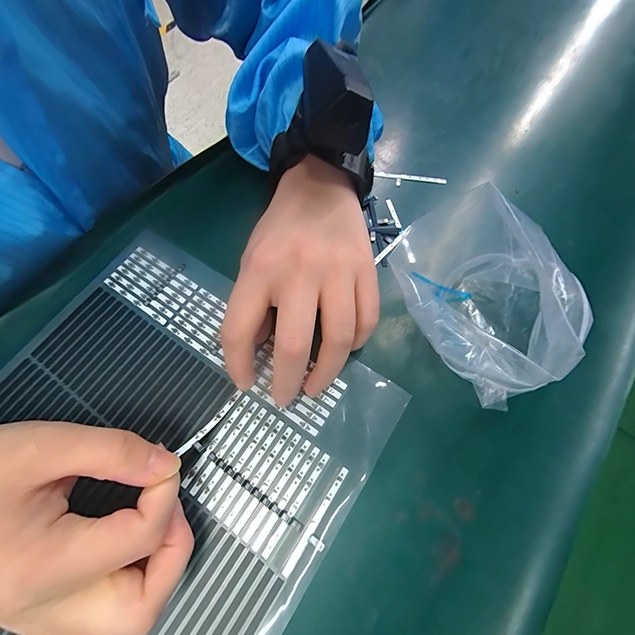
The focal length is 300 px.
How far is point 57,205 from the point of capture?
197 millimetres

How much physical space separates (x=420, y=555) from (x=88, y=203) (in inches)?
11.83

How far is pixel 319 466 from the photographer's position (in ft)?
0.58

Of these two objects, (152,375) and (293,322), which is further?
(152,375)

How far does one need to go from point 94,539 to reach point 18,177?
0.19 m

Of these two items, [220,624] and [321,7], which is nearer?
[220,624]

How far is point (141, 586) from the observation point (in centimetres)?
13.3

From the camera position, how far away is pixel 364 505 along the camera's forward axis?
17.1 centimetres

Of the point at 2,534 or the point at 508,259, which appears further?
the point at 508,259

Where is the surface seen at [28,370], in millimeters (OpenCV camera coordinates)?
(-191, 35, 201)

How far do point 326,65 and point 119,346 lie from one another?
21.3cm

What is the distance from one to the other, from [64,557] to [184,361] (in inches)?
4.19

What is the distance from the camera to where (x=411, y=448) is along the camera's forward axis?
18.5 cm

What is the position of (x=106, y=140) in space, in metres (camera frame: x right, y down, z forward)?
(-0.141, -0.119, 0.204)

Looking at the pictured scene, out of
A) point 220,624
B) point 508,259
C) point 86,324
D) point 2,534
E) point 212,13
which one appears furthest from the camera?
point 212,13

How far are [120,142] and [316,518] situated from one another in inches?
10.80

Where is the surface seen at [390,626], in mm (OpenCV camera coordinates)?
(36, 153, 151)

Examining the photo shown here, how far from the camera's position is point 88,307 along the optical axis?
218mm

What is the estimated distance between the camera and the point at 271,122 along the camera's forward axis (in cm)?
21.6

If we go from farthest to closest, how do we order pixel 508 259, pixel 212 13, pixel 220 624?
pixel 212 13 > pixel 508 259 > pixel 220 624

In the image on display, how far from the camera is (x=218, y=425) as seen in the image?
0.18 m

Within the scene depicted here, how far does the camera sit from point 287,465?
0.18 metres

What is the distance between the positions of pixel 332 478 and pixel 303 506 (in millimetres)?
22
